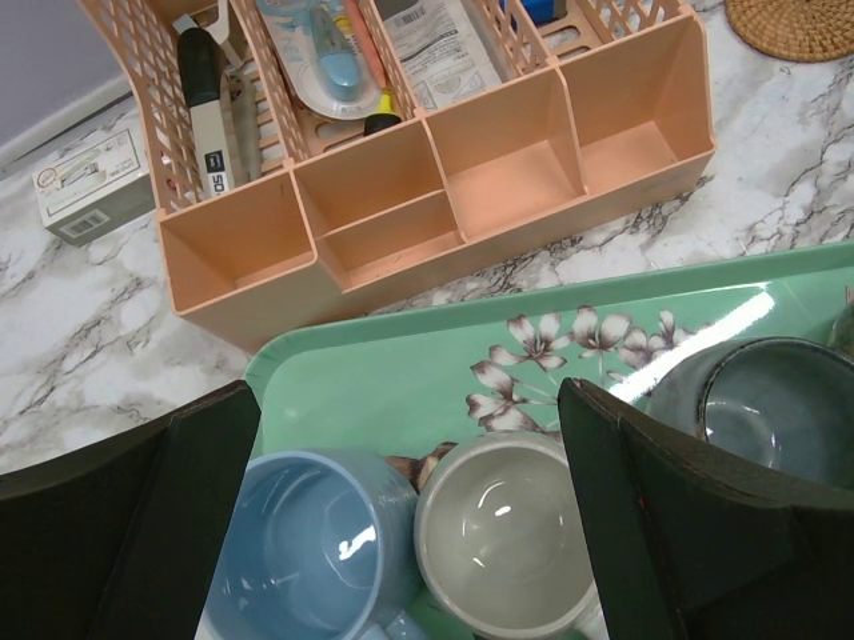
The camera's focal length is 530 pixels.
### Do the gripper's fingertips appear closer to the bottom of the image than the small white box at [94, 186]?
Yes.

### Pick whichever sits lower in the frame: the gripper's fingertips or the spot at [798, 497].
The spot at [798, 497].

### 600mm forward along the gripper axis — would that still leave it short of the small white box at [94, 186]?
No.

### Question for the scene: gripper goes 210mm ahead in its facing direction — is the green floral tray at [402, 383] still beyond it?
No.

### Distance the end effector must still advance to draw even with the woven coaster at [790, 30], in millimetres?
319

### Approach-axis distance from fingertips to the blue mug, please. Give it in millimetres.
7

